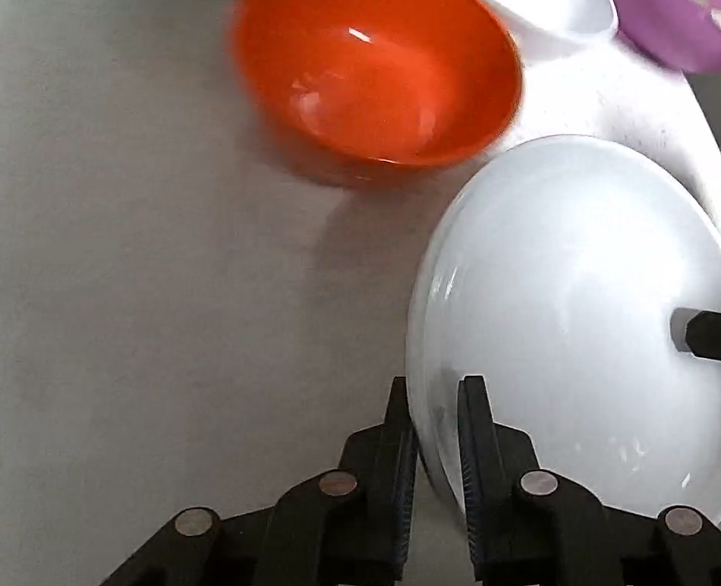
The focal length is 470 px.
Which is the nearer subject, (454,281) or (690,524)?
(690,524)

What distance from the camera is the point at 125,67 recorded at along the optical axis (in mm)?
171

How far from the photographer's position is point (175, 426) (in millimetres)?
140

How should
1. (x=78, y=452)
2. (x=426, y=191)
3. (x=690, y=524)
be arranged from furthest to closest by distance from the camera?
(x=426, y=191) → (x=78, y=452) → (x=690, y=524)

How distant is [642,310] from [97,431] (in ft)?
0.668

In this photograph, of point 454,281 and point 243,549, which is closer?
point 243,549

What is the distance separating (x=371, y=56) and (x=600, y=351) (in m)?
0.167

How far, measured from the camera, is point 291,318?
6.31 inches

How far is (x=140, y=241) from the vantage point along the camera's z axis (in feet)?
0.499

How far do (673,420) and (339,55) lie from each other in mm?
215

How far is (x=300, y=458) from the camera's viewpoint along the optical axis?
0.148 meters

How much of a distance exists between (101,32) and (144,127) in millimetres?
74

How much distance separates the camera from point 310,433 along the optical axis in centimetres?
15.2

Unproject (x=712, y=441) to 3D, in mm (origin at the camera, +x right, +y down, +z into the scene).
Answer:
(136, 62, 139)

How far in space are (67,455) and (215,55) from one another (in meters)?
0.169

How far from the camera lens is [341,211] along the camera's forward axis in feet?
0.575

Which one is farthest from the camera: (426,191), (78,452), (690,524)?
(426,191)

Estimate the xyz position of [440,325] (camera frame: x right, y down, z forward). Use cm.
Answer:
(2.3, 0.9, 13.1)

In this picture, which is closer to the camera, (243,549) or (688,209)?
(243,549)

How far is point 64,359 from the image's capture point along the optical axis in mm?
134

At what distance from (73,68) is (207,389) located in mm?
158

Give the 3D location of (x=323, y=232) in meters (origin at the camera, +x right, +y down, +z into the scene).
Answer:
(-0.014, -0.022, 0.171)

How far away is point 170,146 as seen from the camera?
6.47 inches
